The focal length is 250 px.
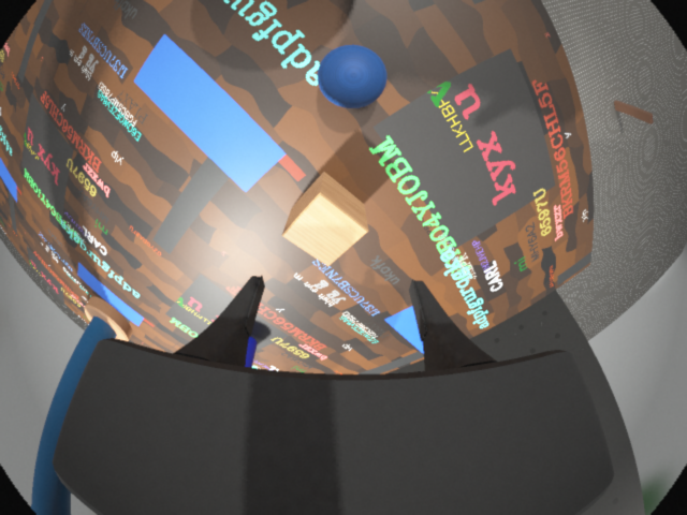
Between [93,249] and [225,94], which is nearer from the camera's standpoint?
[225,94]

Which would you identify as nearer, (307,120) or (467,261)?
(307,120)

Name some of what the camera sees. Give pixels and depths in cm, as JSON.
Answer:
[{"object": "ball", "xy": [351, 76], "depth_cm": 8.5}, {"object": "block", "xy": [326, 220], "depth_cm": 12.9}]

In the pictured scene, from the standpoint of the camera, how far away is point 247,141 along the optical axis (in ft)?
0.431

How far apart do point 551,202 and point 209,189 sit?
10.42 inches

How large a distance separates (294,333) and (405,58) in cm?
25.4

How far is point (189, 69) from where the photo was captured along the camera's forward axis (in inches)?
3.85

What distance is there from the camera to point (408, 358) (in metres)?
0.291

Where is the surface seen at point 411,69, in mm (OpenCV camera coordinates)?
(37, -104, 106)

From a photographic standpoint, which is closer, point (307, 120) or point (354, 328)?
point (307, 120)

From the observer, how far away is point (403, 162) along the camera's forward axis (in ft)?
0.466

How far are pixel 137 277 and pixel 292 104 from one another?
0.234 metres

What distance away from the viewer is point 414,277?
0.662 feet

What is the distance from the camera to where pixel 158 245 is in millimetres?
177

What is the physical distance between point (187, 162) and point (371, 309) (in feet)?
0.639

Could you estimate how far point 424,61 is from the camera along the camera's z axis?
103 mm

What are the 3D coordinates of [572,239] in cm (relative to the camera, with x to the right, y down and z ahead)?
(23.2, -1.8, 17.6)

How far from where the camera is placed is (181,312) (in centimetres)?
23.5
